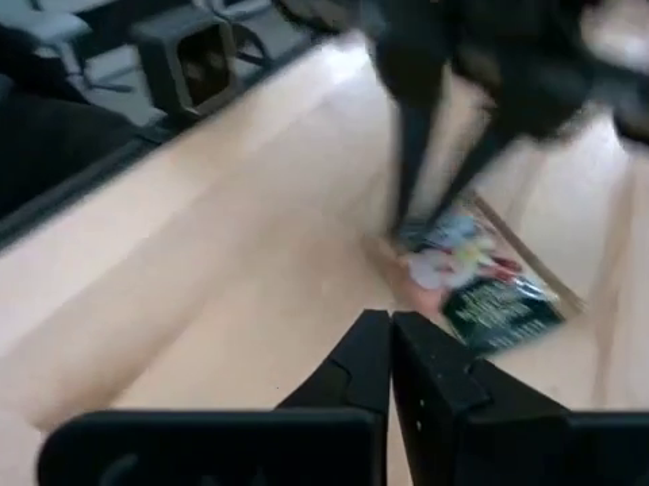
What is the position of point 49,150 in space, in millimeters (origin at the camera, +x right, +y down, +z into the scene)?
(-315, -106, 522)

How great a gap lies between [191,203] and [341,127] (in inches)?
3.89

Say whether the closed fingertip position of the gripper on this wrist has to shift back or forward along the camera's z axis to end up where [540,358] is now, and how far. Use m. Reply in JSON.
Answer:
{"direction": "forward", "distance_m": 0.043}

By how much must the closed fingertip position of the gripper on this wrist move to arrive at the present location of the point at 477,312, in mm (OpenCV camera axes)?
(40, 6, 52)

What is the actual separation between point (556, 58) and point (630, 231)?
0.105 meters

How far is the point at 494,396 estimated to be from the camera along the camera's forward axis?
0.203ft

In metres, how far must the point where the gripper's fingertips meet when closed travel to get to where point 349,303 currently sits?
0.060

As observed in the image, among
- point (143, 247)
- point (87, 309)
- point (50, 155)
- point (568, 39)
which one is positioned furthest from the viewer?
point (50, 155)

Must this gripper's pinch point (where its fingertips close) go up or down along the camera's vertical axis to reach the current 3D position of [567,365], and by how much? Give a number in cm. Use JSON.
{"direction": "down", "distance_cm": 2.3}

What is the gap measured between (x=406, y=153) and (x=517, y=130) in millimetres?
39

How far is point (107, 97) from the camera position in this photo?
1858 millimetres

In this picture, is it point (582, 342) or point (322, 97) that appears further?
point (322, 97)

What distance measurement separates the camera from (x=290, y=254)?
0.611 feet

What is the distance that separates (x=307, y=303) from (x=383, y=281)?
0.032 meters

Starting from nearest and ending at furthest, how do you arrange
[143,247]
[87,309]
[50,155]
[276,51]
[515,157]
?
[87,309]
[143,247]
[515,157]
[276,51]
[50,155]

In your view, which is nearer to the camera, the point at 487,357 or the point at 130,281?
the point at 487,357

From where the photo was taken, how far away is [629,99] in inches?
5.71

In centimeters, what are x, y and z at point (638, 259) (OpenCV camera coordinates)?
(13.8, 0.7, 18.6)

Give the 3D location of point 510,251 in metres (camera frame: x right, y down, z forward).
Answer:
(0.076, 0.004, 0.176)

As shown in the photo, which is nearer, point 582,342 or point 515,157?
point 582,342

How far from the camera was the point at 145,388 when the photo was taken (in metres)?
0.145

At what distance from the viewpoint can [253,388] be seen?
14.5cm

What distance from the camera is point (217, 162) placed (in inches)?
9.16

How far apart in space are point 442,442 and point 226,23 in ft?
0.810

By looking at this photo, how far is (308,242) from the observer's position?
19.1 centimetres

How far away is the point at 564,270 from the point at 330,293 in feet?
0.326

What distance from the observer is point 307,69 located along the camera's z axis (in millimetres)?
309
